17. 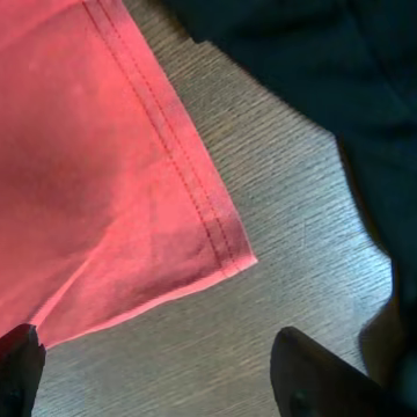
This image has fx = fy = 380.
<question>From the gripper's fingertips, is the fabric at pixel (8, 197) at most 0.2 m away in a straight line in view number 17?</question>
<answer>yes</answer>
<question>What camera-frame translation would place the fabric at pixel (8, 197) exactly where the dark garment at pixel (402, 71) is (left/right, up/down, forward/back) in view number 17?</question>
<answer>right: 0.161 m / up: 0.046 m / back: 0.038 m</answer>
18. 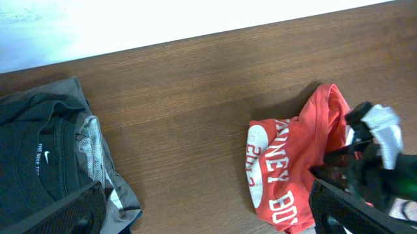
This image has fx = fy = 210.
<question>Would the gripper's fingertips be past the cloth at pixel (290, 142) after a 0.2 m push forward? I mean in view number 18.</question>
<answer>no</answer>
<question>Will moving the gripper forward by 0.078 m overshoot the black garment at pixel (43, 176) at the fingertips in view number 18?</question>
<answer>no</answer>
